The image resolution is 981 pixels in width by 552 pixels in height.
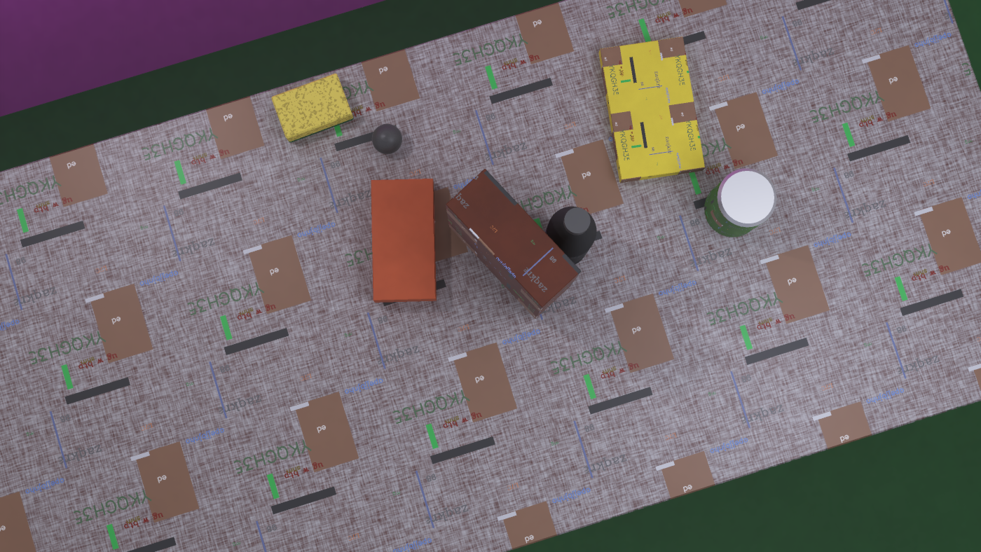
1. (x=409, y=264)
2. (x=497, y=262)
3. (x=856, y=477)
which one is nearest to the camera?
(x=497, y=262)

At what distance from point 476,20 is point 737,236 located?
1.09 meters

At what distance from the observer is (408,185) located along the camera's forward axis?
71.12 inches

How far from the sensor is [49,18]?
230.3 cm

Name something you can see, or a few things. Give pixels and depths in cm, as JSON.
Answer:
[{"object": "sponge", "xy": [312, 108], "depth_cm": 181.8}]

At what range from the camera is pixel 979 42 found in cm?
276.1

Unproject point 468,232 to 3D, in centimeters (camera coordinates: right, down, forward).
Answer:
(-2.6, -5.2, 166.6)

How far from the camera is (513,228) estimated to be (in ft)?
5.35

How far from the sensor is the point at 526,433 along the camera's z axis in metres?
1.81

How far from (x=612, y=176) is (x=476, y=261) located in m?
0.21

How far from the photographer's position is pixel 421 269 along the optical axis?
5.893ft

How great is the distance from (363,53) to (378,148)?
97.7 cm

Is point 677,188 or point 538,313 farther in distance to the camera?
point 677,188

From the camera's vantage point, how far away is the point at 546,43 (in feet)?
6.11

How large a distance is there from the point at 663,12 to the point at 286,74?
3.546 ft

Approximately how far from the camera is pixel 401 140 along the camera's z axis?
182.5cm

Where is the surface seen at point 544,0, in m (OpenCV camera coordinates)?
(0.106, -0.545, 2.762)

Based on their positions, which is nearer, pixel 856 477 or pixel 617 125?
pixel 617 125
